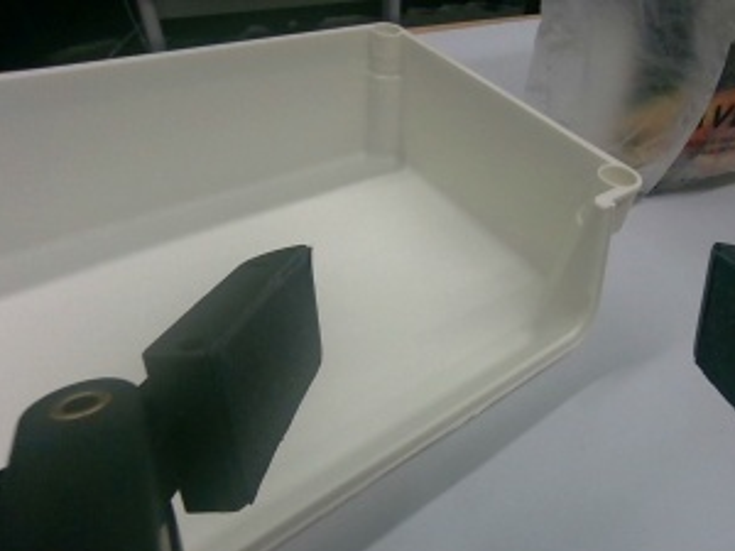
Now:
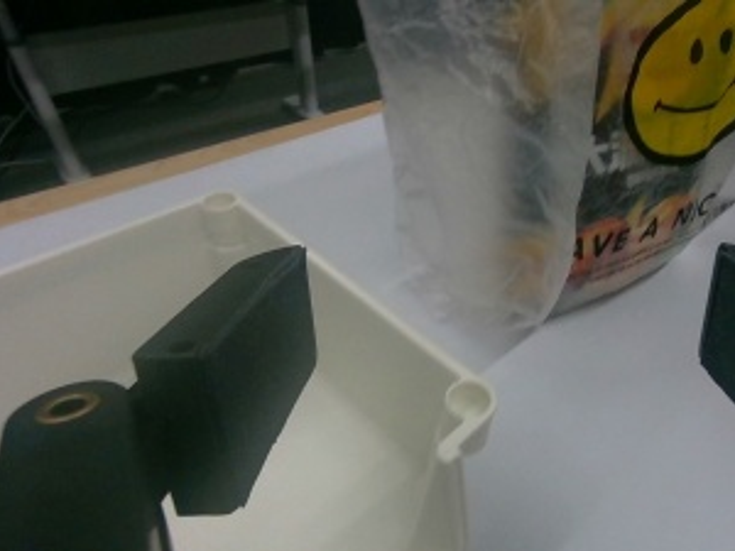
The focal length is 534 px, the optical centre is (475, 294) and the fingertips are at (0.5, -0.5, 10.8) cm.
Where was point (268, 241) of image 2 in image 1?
[424, 72]
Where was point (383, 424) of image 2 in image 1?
[509, 238]
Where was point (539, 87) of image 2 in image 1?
out of view
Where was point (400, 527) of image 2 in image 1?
[523, 313]
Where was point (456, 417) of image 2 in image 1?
[608, 184]
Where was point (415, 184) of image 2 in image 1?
[562, 36]
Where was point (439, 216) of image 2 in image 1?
[582, 64]
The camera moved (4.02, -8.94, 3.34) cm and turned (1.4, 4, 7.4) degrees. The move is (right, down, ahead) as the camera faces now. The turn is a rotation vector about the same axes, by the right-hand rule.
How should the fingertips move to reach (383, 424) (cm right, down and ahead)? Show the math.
In image 1: (509, 238)
Lens distortion: small
Corrected for the turn = (509, 238) rotated by (-1.4, -4, -7.4) degrees = (465, 250)
Disparity in y = 250 - 424 = -174 px
Pixels from centre = 250 - 294 = -44 px
Depth = (focal length * move down - pixels from centre * move ahead) / disparity = (534 * (-8.94) - (-44) * 3.34) / (-174) = (-4773.96 - (-146.96)) / (-174) = -4627 / (-174) = 26.6 cm
Right of the camera = (x - centre x) * depth / focal length = (383 - 475) * 26.6 / 534 = -4.6 cm
Down from the camera = (y - centre y) * depth / focal length = (424 - 294) * 26.6 / 534 = 6.5 cm
From the fingertips = (right, down, depth) - fingertips = (-4.6, 6.5, 26.6) - (0.5, -0.5, 10.8) = (-5.1, 7.0, 15.8) cm
If I closed now, would that point be between the fingertips? no
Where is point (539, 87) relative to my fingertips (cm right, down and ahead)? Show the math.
In image 1: out of view, so can't triangulate
Depth: about 20.7 cm
Right of the camera = (x - centre x) * depth / focal length = (539 - 475) * 20.7 / 534 = 2.5 cm
Down from the camera = (y - centre y) * depth / focal length = (87 - 294) * 20.7 / 534 = -8.0 cm
From the fingertips = (right, down, depth) - fingertips = (2.5, -8.0, 20.7) - (0.5, -0.5, 10.8) = (2.0, -7.5, 9.9) cm
If I closed now, would that point be between the fingertips? no
